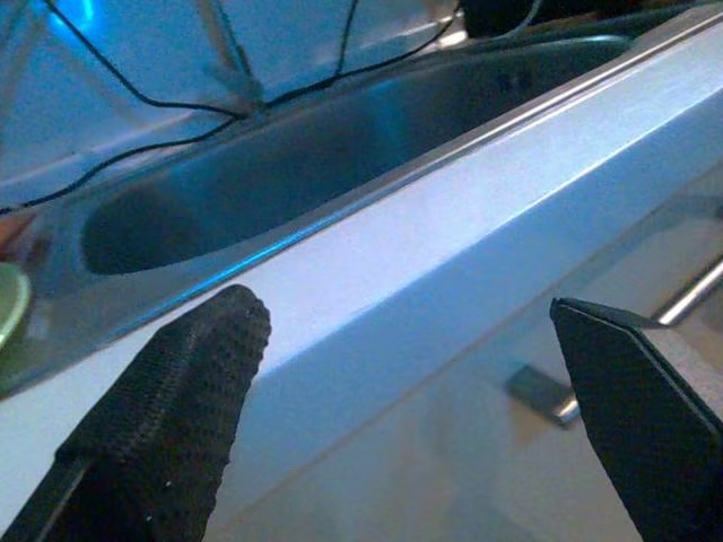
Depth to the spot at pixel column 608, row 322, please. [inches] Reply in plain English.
Around 3.1 inches.

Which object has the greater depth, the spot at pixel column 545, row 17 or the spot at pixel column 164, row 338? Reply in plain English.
The spot at pixel column 545, row 17 lies farther out.

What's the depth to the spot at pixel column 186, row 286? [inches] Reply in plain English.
Roughly 7.2 inches from the viewpoint.

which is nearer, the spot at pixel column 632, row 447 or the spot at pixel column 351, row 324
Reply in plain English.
Going with the spot at pixel column 632, row 447.

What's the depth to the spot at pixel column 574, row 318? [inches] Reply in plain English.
3.6 inches, roughly.

